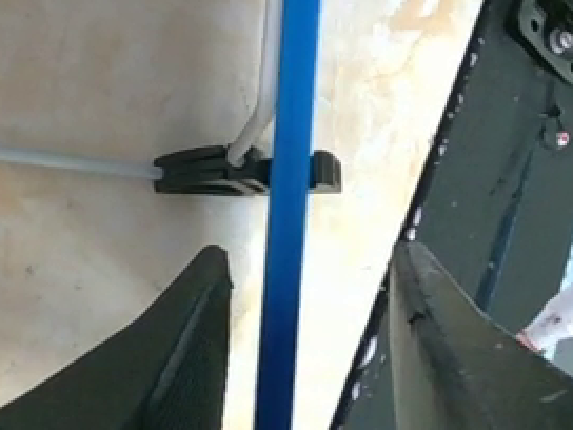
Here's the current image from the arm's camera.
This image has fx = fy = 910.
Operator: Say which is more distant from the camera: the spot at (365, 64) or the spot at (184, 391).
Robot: From the camera's viewpoint, the farther of the spot at (365, 64) and the spot at (184, 391) is the spot at (365, 64).
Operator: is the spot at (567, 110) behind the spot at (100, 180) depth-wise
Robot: Yes.
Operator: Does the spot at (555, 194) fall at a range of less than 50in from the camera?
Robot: Yes.
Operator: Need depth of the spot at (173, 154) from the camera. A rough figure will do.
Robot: Looking through the camera, the spot at (173, 154) is about 13in away.
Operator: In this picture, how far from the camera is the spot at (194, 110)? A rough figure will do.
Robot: Along the camera's viewing axis, the spot at (194, 110) is 14in out.
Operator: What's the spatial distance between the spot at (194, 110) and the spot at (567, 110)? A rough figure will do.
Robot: The distance separating the spot at (194, 110) and the spot at (567, 110) is roughly 10in.
